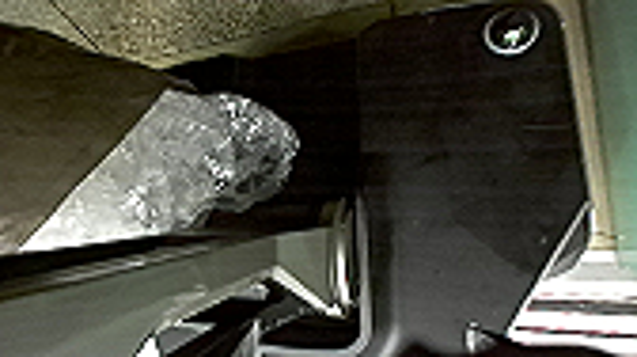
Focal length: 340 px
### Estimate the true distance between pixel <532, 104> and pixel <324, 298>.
29.1 centimeters.

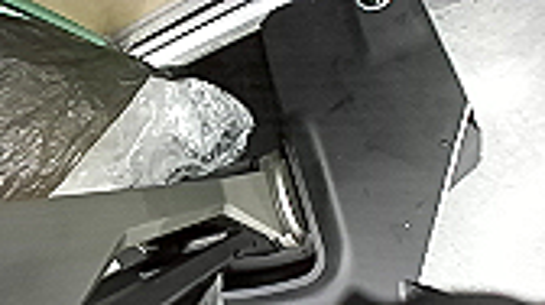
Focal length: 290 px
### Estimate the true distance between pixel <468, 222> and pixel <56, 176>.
69.8 centimeters.

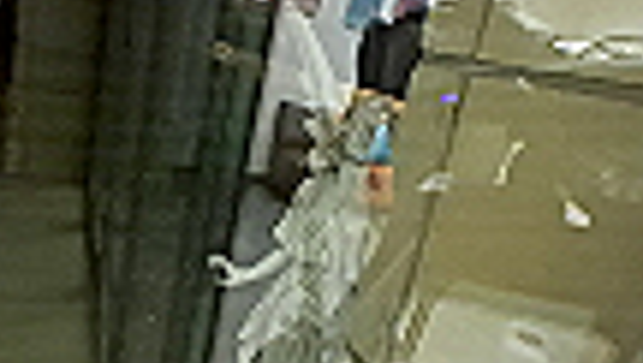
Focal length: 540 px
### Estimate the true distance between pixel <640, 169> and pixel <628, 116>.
3.0 centimeters.

